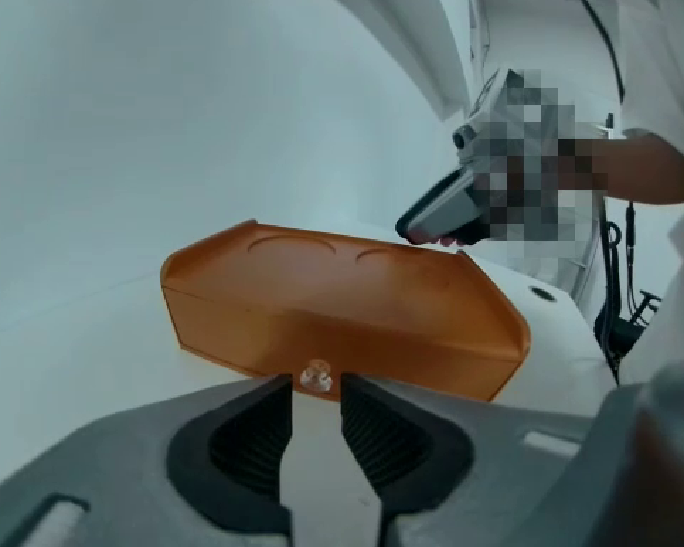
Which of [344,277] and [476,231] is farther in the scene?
[476,231]

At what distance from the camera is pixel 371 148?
0.59 metres

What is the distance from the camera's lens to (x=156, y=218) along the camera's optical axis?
230mm

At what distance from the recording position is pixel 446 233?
182 mm

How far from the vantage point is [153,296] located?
21.6 centimetres

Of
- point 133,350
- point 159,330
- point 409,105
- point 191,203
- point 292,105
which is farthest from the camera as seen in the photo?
point 409,105

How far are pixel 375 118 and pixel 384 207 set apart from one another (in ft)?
1.12

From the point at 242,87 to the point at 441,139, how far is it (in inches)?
51.86

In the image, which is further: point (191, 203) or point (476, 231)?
point (191, 203)

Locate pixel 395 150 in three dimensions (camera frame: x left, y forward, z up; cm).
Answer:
(-20.5, 72.4, 45.0)

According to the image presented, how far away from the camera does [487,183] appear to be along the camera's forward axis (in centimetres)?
14.8

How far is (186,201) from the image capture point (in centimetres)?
25.9

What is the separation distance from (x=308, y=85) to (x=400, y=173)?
584mm

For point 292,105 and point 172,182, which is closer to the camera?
point 172,182

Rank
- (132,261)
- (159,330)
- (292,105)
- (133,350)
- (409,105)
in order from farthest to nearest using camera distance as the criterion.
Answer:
(409,105) > (292,105) > (132,261) > (159,330) > (133,350)

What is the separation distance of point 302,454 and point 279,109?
474 millimetres

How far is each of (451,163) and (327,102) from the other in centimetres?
119.3

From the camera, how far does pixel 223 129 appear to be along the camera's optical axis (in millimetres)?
257

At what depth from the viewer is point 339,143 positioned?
1.562 feet

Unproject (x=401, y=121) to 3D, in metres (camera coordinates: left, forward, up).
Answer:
(-0.225, 0.678, 0.551)

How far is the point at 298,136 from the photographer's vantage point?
0.38 metres

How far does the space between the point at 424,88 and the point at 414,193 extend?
504 mm

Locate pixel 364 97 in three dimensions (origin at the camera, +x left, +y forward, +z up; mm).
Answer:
(-69, 472, 463)
